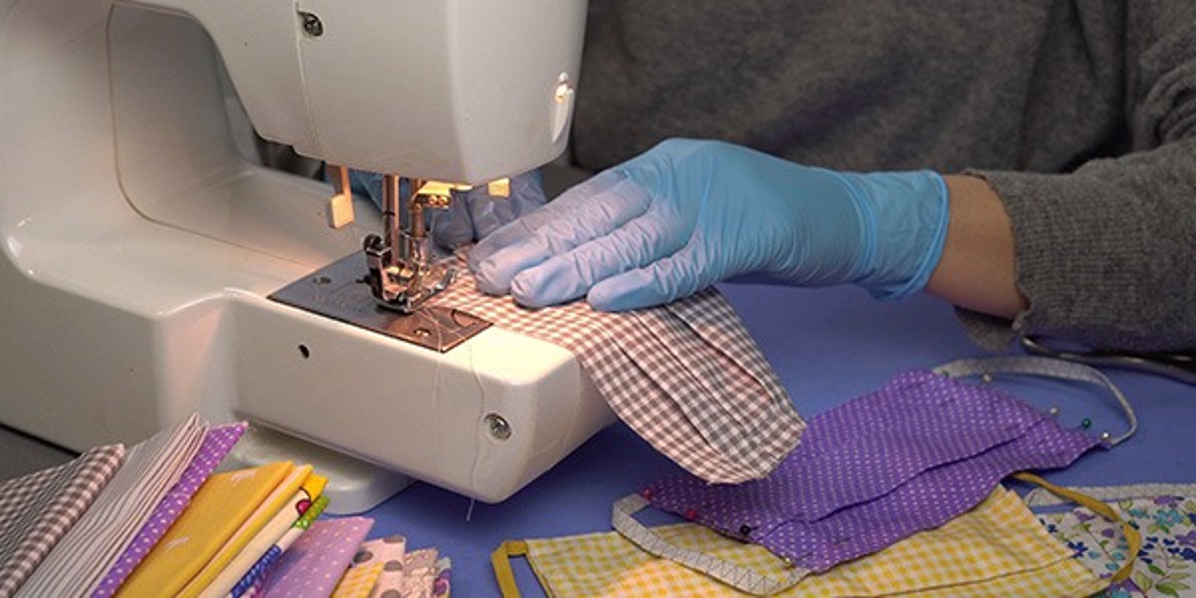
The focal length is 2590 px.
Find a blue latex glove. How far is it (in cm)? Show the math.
Position in the image: (718, 232)
Edges: (475, 248), (945, 216)
Size in pixels = sqrt((945 - 475)^2 + (248 - 216)^2) = 471 px
Physical size ≈ 19.8 cm
Depth = focal length * physical size / size in pixels = 2590 * 19.8 / 471 = 108.9 cm
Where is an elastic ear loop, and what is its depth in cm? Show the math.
Position in the image: (1049, 373)
Edges: (935, 367), (1133, 407)
Size in pixels = sqrt((1133 - 935)^2 + (407 - 367)^2) = 202 px
Physical size ≈ 9.0 cm
Depth = focal length * physical size / size in pixels = 2590 * 9.0 / 202 = 115.4 cm
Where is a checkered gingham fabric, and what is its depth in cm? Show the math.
Position in the image: (668, 377)
Edges: (461, 274), (796, 441)
Size in pixels = sqrt((796 - 461)^2 + (441 - 274)^2) = 374 px
Physical size ≈ 14.5 cm
Depth = focal length * physical size / size in pixels = 2590 * 14.5 / 374 = 100.4 cm
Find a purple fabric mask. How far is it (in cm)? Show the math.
Position in the image: (880, 471)
Edges: (652, 503), (1099, 439)
Size in pixels = sqrt((1099 - 652)^2 + (503 - 439)^2) = 452 px
Physical size ≈ 18.3 cm
Depth = focal length * physical size / size in pixels = 2590 * 18.3 / 452 = 104.9 cm
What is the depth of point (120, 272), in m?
1.05
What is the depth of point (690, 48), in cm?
135.8
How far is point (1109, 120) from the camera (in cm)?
131.8
